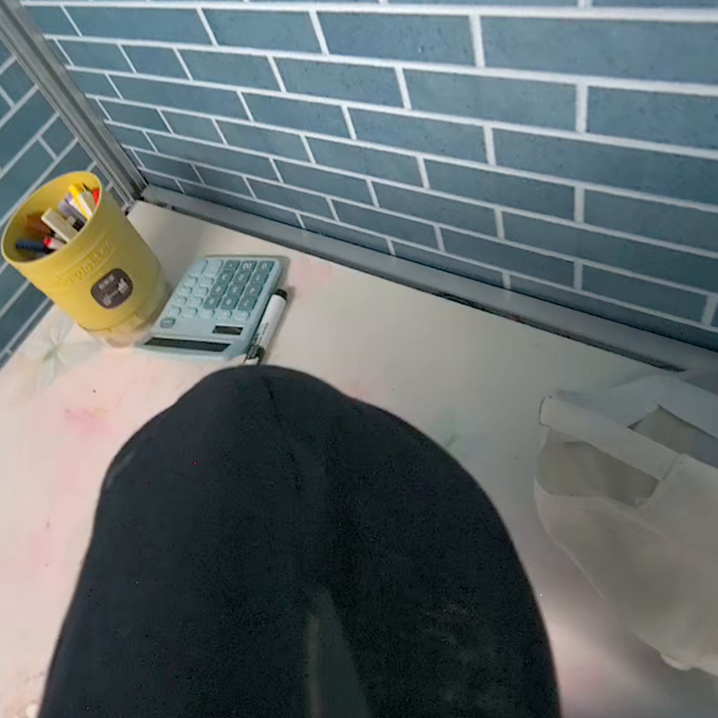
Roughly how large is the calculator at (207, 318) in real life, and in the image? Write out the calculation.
Actual span ~ 12.5 cm
Endpoints: (190, 356), (237, 255)
Span in the image = sqrt((237 - 190)**2 + (356 - 255)**2) = 111 px
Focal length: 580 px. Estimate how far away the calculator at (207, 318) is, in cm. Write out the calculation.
Distance = focal length * actual span / span in the image = 580 * 12.5 / 111 = 65.3 cm
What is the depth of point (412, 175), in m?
0.504
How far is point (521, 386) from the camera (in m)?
0.481
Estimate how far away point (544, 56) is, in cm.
34.8
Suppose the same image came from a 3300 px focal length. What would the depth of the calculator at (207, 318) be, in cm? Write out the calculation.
Distance = focal length * actual span / span in the image = 3300 * 12.5 / 111 = 371.6 cm
